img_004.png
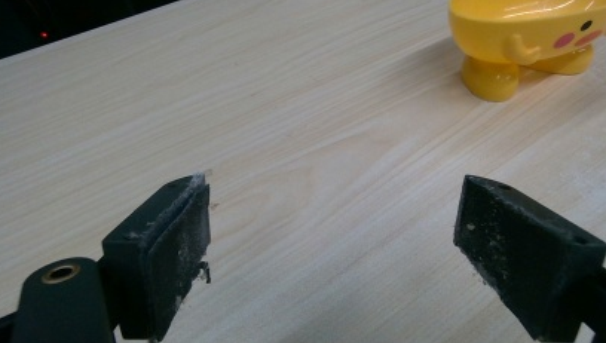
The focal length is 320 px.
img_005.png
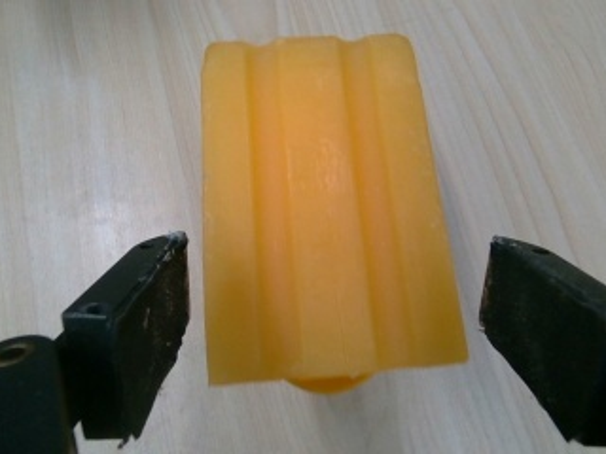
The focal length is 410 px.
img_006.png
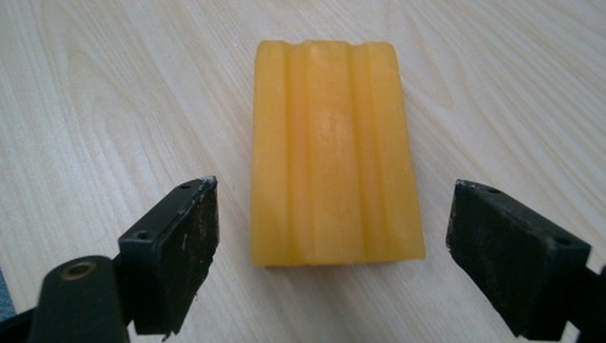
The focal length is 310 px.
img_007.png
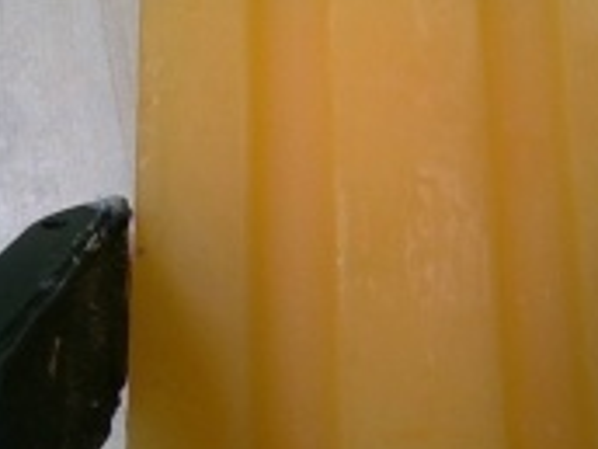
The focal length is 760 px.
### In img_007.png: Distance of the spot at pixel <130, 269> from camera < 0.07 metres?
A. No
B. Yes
A

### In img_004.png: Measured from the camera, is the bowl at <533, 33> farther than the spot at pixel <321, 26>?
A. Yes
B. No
B

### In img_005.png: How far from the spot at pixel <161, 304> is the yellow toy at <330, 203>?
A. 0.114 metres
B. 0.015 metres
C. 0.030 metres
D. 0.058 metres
D

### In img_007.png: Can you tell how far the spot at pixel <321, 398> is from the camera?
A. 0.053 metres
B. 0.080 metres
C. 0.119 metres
B

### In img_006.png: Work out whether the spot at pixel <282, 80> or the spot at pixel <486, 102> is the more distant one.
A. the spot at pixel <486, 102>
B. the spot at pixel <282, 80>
A

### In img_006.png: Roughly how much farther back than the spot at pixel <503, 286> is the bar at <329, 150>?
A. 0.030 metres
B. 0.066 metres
B

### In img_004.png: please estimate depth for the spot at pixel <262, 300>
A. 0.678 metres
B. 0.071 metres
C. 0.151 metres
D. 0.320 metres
C

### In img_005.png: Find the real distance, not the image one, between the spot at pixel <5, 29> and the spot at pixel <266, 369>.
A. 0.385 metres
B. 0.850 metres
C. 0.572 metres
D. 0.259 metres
D

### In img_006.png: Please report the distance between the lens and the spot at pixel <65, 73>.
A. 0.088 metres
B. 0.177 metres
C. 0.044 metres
B

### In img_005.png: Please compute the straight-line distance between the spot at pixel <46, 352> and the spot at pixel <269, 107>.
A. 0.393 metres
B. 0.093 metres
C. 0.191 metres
B

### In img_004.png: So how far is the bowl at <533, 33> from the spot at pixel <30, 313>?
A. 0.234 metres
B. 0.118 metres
A

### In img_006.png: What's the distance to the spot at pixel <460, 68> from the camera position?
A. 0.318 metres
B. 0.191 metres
B

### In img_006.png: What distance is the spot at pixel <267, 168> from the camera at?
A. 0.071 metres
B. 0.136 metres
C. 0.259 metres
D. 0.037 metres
B

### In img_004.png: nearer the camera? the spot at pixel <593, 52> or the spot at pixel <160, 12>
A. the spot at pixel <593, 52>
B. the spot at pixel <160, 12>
A

